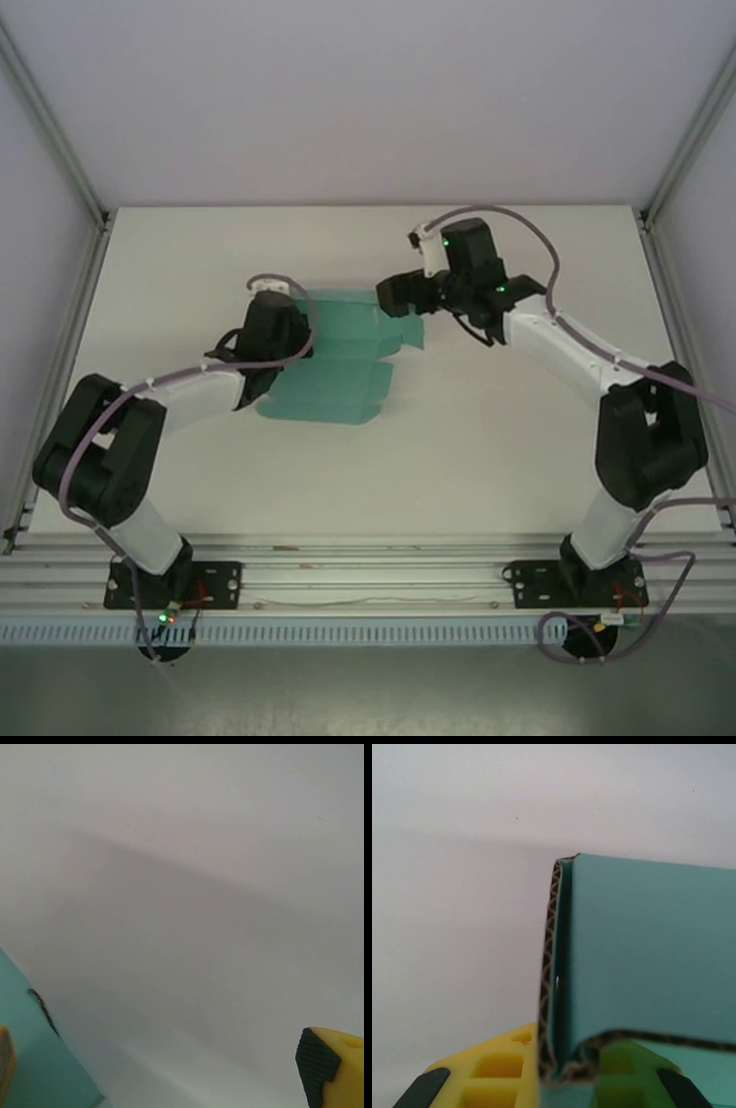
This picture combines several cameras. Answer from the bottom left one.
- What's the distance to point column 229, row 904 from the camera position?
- 11.9 inches
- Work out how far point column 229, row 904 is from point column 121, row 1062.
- 6.5 inches
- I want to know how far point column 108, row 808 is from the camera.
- 14.9 inches
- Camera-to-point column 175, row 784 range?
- 14.8 inches
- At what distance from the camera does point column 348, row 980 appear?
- 10.2 inches
